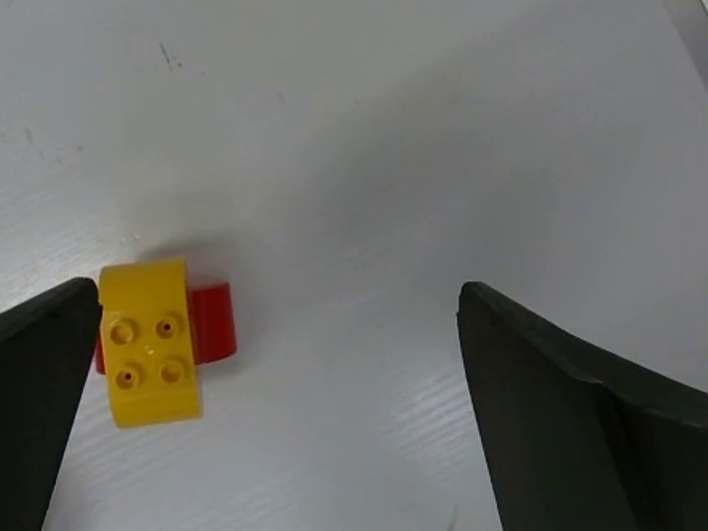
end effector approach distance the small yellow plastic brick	3.6 cm
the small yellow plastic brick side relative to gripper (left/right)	Left
